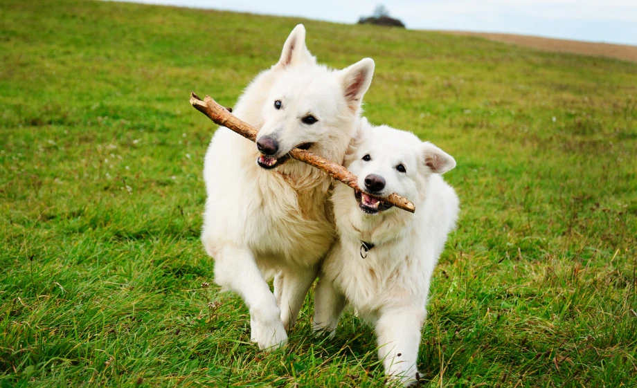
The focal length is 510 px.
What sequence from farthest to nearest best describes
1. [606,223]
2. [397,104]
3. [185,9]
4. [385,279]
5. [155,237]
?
1. [185,9]
2. [397,104]
3. [606,223]
4. [155,237]
5. [385,279]

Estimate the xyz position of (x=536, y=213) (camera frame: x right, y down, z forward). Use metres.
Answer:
(3.09, 0.27, 7.18)

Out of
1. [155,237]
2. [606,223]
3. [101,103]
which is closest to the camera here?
[155,237]

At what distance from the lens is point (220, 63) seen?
1992cm

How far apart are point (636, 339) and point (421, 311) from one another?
5.40 ft

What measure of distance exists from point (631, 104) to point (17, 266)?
18287 mm

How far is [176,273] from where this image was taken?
4.72 metres

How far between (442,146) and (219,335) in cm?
837

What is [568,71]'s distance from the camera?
26.1 m

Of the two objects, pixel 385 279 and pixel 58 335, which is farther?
pixel 385 279

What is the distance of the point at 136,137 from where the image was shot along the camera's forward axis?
985 cm

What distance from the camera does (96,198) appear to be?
5996 millimetres

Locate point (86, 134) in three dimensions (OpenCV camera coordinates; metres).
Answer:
(-4.37, -1.12, 9.56)

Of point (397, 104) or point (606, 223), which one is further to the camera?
point (397, 104)

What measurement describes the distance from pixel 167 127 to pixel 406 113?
255 inches

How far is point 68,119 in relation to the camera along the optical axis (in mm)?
10562

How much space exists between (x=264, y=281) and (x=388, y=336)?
3.04ft

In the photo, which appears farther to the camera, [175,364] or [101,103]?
[101,103]

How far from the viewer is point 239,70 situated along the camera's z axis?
61.9 ft

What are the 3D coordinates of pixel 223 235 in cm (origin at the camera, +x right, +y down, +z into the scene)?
(-71, 31, 380)

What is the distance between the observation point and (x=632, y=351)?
3459mm

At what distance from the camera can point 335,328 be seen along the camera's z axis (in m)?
3.92

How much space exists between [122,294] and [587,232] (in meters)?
5.40
